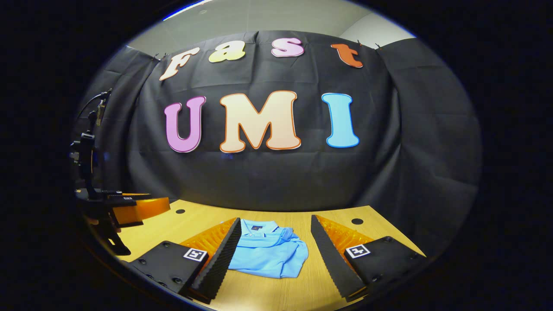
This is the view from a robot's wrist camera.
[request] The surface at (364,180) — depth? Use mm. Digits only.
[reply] 600
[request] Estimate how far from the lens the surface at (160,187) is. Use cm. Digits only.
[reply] 54.9
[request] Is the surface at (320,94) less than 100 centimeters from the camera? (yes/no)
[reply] Yes
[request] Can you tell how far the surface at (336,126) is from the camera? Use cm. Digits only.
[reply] 57.2
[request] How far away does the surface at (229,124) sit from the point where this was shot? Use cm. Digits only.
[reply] 56.5
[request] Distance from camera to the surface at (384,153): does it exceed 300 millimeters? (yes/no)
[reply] Yes
